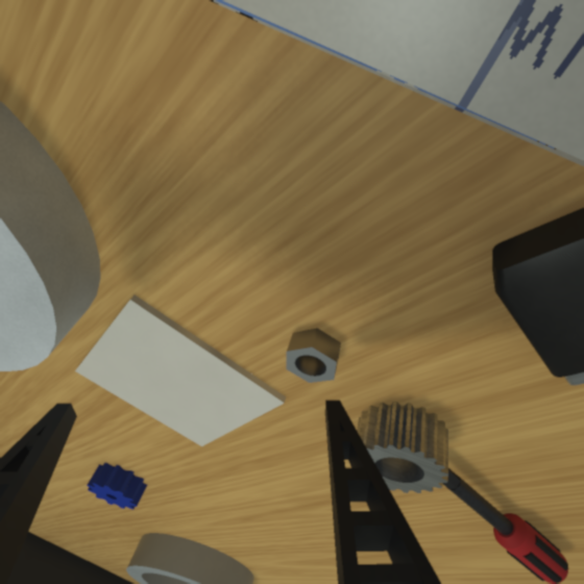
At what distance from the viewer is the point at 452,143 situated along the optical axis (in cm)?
9.1

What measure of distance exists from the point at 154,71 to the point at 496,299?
10.0 cm

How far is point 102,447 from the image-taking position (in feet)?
0.83

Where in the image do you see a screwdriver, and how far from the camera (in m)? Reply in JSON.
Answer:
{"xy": [514, 534], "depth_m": 0.176}

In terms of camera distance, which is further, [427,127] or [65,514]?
[65,514]

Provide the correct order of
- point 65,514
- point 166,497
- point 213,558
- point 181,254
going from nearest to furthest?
point 181,254 < point 166,497 < point 213,558 < point 65,514

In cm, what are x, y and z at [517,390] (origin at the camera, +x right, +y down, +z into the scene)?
(7.0, 3.1, 13.5)

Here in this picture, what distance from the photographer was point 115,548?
0.42 meters

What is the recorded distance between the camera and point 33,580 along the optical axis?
468 mm

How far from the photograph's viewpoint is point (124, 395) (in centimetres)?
19.7

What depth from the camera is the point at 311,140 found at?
0.10 metres

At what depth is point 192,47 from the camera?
0.09 metres

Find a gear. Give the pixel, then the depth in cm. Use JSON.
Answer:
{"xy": [407, 442], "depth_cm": 14.2}

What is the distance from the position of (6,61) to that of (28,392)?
0.588 feet

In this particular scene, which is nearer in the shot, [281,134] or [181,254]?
[281,134]

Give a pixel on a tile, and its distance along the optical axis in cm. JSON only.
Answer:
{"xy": [175, 375], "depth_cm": 17.5}

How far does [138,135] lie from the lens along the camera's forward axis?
4.27 inches

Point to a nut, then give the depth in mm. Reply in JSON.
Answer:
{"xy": [315, 347], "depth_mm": 133}

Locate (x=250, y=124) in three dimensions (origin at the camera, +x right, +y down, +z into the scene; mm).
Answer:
(-9, -38, 99)

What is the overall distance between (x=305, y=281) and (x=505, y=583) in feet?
0.74

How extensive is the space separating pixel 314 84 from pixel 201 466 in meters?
0.21
